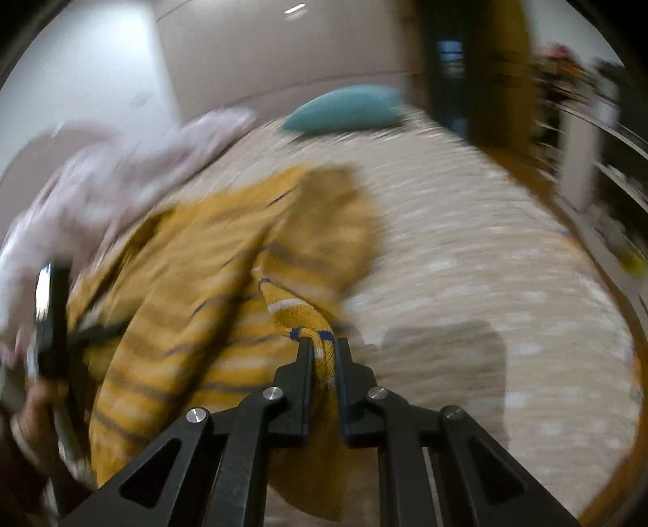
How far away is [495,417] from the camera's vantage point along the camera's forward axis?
123 mm

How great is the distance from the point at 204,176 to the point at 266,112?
5.122 ft

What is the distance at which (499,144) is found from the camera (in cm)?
187.8

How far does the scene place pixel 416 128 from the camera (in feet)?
2.147

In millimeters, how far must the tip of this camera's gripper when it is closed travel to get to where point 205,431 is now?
77

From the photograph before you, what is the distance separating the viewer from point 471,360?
158mm

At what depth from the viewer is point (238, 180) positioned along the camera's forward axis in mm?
565

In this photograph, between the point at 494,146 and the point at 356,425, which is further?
the point at 494,146

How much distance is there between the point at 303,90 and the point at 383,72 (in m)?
0.686

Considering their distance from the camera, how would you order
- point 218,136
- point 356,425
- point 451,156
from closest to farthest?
point 356,425 < point 451,156 < point 218,136

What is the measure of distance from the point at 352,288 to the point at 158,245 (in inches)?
13.40

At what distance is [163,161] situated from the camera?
0.645m

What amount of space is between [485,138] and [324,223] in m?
3.054

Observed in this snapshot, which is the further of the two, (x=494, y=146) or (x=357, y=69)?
(x=494, y=146)

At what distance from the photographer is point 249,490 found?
0.043 m

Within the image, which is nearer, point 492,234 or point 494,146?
point 492,234

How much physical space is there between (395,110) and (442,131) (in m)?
0.162

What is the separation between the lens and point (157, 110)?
1.517m

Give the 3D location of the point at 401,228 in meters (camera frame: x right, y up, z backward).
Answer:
(0.097, 0.063, -0.285)

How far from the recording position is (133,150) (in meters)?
0.557

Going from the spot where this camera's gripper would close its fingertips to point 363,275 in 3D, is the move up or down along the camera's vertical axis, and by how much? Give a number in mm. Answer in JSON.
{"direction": "up", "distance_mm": 42}

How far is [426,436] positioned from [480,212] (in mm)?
314

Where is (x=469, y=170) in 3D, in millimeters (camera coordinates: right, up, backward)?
(279, 208, -374)

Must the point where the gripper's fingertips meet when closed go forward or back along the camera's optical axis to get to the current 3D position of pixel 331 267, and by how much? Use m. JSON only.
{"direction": "forward", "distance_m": 0.108}

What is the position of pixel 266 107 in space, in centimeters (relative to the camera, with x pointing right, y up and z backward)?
(-47.0, 150.5, -175.0)

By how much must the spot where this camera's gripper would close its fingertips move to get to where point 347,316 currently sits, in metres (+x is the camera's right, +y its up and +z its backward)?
(0.022, 0.006, -0.083)

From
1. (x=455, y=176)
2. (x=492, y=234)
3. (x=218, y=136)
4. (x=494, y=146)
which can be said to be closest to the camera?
(x=492, y=234)
